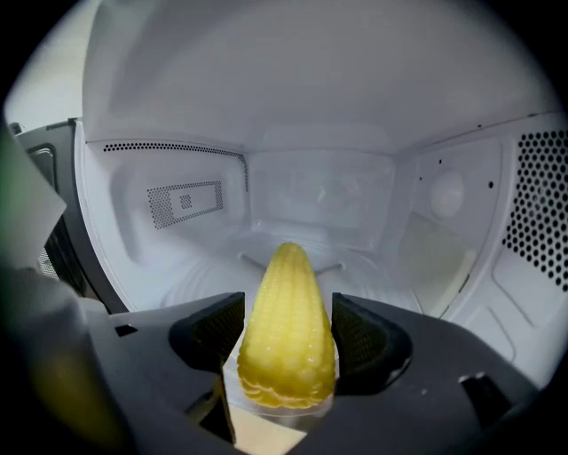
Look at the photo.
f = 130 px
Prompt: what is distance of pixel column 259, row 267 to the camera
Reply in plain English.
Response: Relative to the camera, pixel column 259, row 267 sits at a depth of 7.2 inches.

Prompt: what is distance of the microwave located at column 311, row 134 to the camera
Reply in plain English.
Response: Relative to the camera, the microwave located at column 311, row 134 sits at a depth of 6.8 inches.

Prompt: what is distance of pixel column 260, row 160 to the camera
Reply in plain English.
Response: Relative to the camera, pixel column 260, row 160 sits at a depth of 9.8 inches.

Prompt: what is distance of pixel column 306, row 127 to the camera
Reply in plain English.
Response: Relative to the camera, pixel column 306, row 127 sits at a depth of 6.3 inches.

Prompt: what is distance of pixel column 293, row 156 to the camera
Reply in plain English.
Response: Relative to the camera, pixel column 293, row 156 sits at a depth of 8.9 inches.

